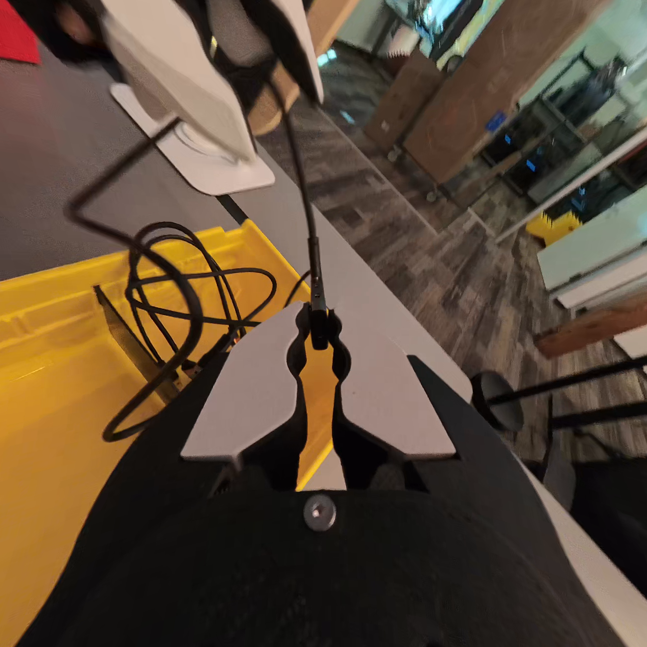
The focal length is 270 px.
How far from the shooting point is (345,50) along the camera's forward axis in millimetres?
4196

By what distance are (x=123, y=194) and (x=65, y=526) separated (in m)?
0.342

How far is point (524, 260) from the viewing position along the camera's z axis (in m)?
3.574

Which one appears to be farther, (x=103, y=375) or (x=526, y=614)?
(x=103, y=375)

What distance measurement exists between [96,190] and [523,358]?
108.13 inches

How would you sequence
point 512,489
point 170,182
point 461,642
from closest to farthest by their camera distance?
point 461,642 → point 512,489 → point 170,182

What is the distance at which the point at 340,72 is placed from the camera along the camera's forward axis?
3.550 meters

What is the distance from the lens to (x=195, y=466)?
62mm

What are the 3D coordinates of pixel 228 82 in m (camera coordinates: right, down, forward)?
(-0.036, -0.093, 0.104)

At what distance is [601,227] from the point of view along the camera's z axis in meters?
3.286

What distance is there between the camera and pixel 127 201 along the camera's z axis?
0.335m

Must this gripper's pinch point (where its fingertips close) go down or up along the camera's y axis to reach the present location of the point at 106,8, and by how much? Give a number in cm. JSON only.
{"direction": "up", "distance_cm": 8.9}

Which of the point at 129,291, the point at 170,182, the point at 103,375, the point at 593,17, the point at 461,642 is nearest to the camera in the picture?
the point at 461,642

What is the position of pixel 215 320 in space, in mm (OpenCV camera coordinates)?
(-91, -3, 227)

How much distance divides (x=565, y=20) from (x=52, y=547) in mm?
3202

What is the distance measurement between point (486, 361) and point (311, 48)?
7.170ft

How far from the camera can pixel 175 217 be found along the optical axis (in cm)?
35.7

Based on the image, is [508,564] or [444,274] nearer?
[508,564]

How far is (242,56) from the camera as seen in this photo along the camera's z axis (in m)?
0.148

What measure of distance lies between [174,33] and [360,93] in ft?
14.876

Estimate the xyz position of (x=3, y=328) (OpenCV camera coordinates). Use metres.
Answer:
(-0.205, 0.003, 0.174)

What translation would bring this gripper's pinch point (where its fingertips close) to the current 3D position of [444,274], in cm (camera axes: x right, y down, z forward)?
(100.5, -40.0, 210.4)

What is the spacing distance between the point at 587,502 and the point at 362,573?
1120 millimetres

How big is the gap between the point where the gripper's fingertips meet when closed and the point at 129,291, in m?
0.165

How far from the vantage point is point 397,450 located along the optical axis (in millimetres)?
65

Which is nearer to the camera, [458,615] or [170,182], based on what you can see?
[458,615]

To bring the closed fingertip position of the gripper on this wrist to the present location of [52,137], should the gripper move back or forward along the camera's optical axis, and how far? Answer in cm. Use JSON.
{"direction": "forward", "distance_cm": 17.9}
